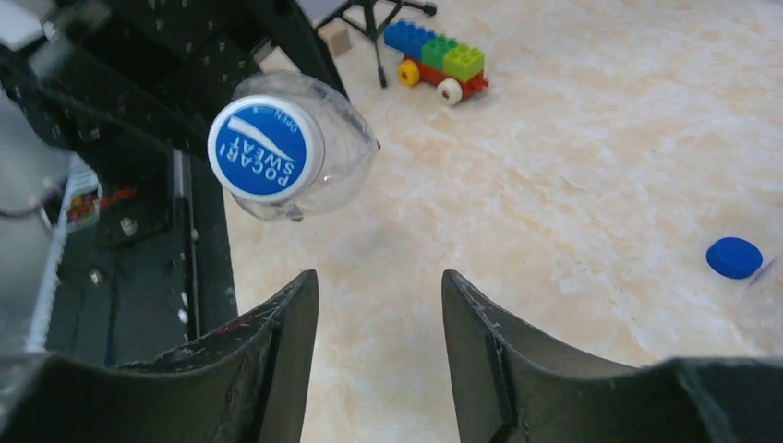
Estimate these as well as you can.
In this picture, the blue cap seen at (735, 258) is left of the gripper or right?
Right, that's it.
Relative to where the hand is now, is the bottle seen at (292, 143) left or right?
Going by the photo, left.
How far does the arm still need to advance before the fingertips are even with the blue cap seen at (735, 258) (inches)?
That'd be 3.3 in.
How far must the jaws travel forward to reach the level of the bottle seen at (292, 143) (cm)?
That'd be 0.6 cm.
